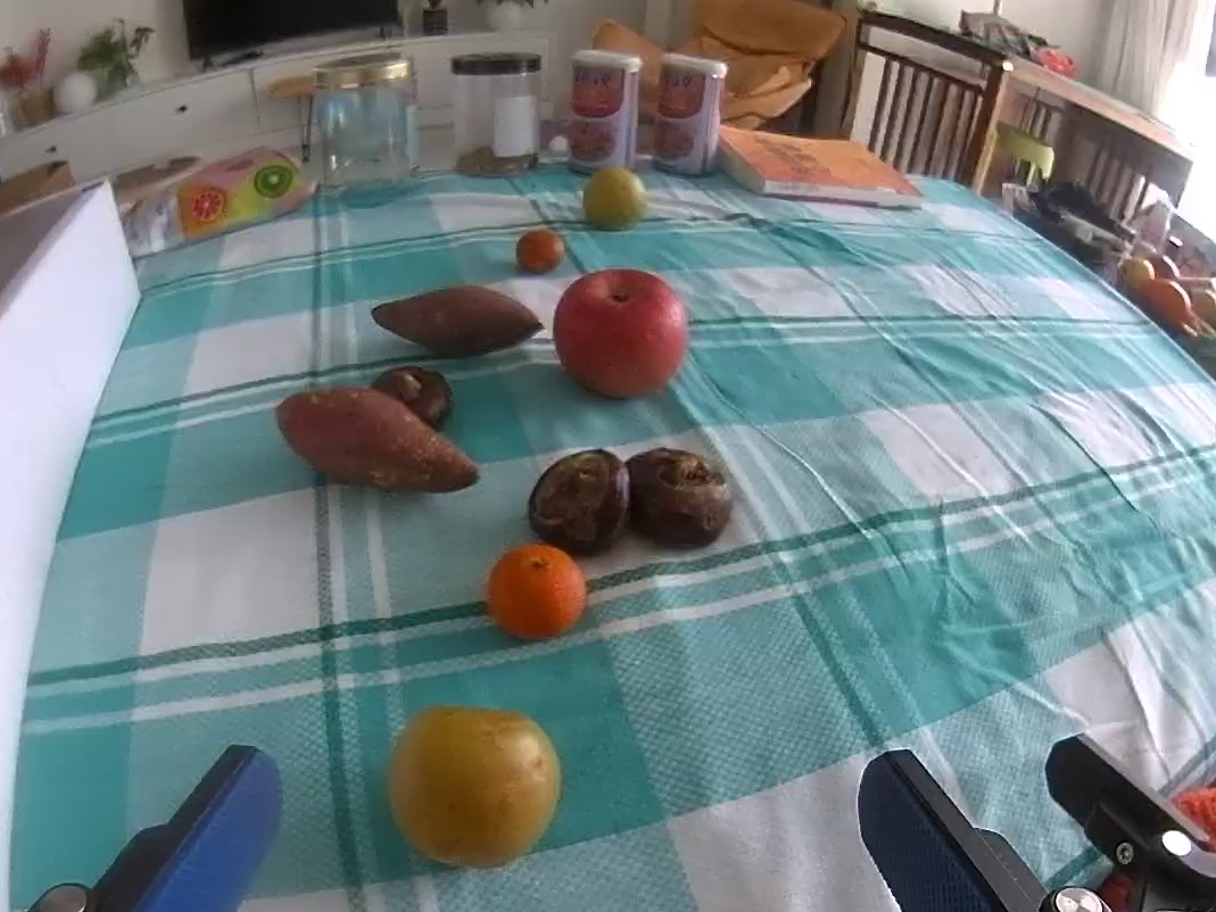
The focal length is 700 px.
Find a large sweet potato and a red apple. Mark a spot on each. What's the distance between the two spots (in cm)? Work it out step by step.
Large sweet potato: pixel (349, 433), depth ≈ 27.4 cm
Red apple: pixel (621, 325), depth ≈ 31.0 cm
Offset across the image ≈ 12.6 cm
Depth offset = 31.0 - 27.4 = 3.6 cm
Straight-line distance = √(offset across the image² + depth offset²) = √(12.6² + 3.6²) = 13.1 cm
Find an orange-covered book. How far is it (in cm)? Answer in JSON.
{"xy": [786, 166], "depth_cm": 59.4}
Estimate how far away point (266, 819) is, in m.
0.106
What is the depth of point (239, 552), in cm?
27.2
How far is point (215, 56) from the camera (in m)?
2.004
